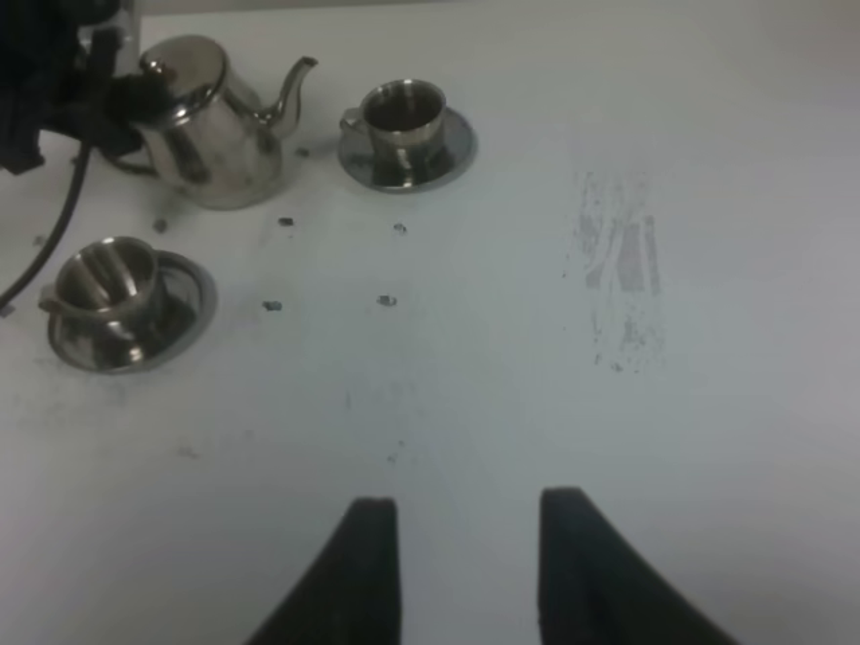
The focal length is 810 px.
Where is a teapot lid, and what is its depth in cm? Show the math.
Position in the image: (183, 67)
Opposite edges: (148, 81), (224, 73)
Size in the image = sqrt((224 - 148)^2 + (81 - 73)^2) = 76 px
Real size ≈ 4.4 cm
Depth = focal length * real size / size in the image = 810 * 4.4 / 76 = 46.9 cm
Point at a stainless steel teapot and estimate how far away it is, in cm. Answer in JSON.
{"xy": [210, 135], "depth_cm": 49.4}
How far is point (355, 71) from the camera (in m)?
0.649
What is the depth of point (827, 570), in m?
0.362
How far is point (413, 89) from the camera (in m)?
0.558
